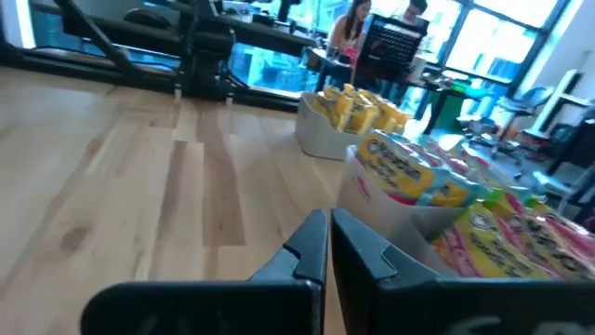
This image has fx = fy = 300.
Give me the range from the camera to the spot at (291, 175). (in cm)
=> 47.1 cm.
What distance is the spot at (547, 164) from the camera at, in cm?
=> Its depth is about 367.4 cm.
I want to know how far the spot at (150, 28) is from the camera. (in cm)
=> I'd estimate 88.7 cm.
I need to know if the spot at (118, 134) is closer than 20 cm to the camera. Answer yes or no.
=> no
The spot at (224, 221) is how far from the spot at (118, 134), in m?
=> Approximately 0.238 m.
